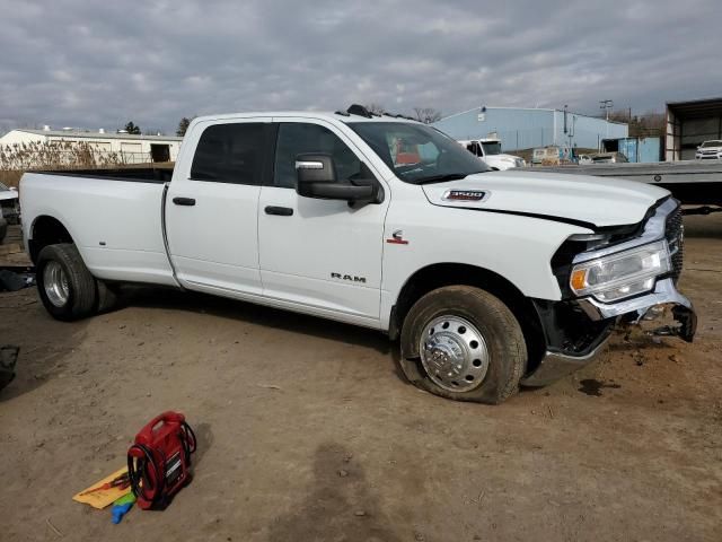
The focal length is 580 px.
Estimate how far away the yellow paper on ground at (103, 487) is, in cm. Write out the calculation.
Opposite edges: (73, 499), (127, 468)
True span ≈ 31.3 cm
Apparent span = √((127 - 73)² + (499 - 468)²) = 62 px
Distance = focal length × true span / apparent span = 580 × 31.3 / 62 = 292.8 cm
